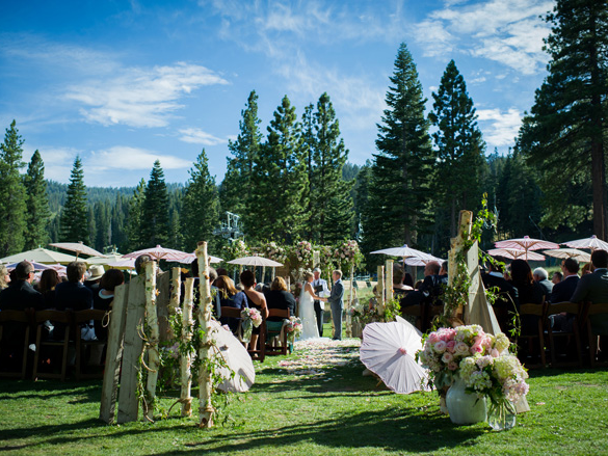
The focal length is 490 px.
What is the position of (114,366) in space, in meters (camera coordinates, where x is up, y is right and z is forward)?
(-1.27, -1.74, 4.59)

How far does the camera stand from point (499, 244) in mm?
12886

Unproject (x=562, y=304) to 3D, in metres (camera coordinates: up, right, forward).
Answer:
(-1.05, 3.53, 6.67)

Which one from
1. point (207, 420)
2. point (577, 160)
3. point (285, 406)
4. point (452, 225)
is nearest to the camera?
point (207, 420)

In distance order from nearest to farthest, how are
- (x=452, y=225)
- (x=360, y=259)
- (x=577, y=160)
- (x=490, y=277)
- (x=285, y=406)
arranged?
(x=285, y=406)
(x=490, y=277)
(x=360, y=259)
(x=577, y=160)
(x=452, y=225)

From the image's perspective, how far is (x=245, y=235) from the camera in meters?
38.3

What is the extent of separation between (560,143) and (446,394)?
2154cm

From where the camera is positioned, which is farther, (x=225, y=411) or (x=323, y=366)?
(x=323, y=366)

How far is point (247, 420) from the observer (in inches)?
184

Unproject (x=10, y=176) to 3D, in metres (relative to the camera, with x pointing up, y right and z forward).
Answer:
(4.40, -24.77, 42.23)

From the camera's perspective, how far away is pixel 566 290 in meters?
7.24

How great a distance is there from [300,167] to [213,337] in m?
32.1

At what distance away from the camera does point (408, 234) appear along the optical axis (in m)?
35.8

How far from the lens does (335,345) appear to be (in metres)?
10.8

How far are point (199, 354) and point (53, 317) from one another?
2925mm

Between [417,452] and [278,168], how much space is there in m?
32.5

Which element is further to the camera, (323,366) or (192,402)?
(323,366)

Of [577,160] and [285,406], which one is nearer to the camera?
[285,406]

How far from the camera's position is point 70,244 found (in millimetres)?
16060

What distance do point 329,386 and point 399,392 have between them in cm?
135

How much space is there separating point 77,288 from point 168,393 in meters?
2.00

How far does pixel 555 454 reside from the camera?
3.47 metres

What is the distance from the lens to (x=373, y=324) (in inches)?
229
